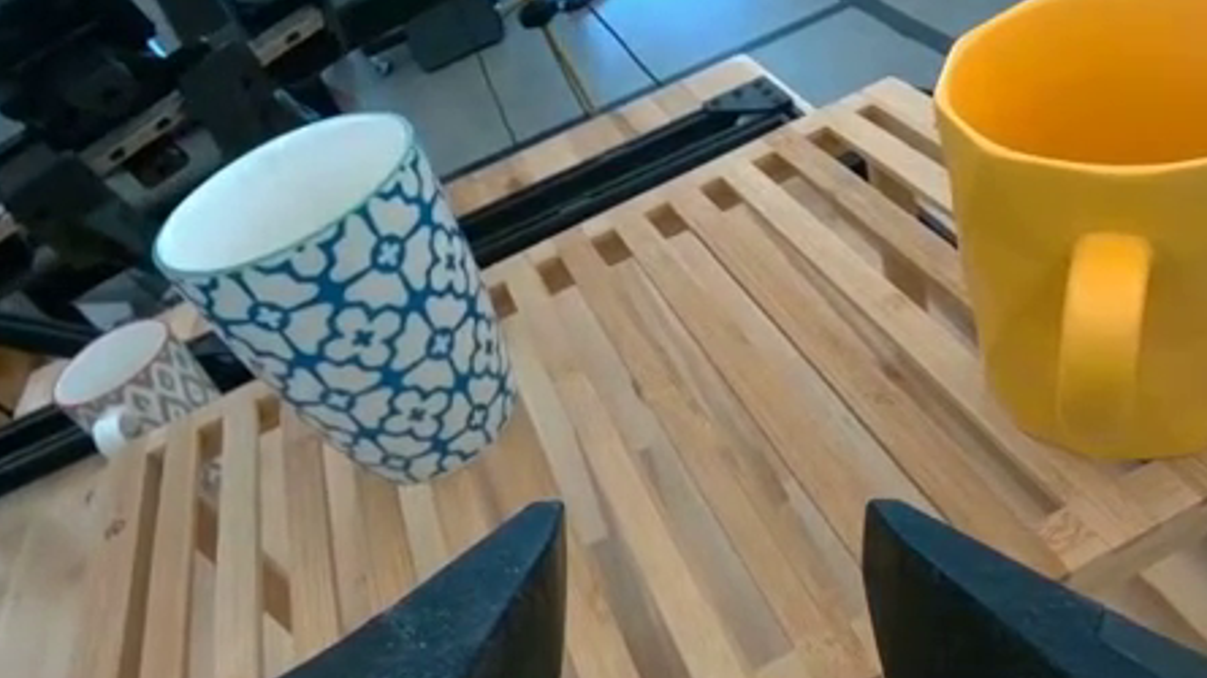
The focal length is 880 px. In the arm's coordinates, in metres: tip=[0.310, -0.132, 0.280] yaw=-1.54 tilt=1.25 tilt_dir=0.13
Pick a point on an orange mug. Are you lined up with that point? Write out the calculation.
Orange mug: pixel (1164, 188)
Going straight down, the gripper lands: below the picture
Error right in the picture ≈ 0.087 m
Error up in the picture ≈ 0.079 m
Picture right, in the arm's axes = (cos(yaw), sin(yaw)) = (cos(-1.54), sin(-1.54)) = (0.031, -1.000)
Picture up, in the arm's axes = (-sin(yaw), cos(yaw)) = (1.000, 0.031)
Move = error right · picture right + error up · picture up = 0.087 · (0.031, -1.000) + 0.079 · (1.000, 0.031) = (0.082, -0.085) m
Goal = tip + move = (0.310, -0.132) + (0.082, -0.085) = (0.392, -0.217) m
Distance to move = √(0.082² + (-0.085)²) = 0.118 m
Lined up (within 0.02 m)? 0.118 ≥ 0.02, so no
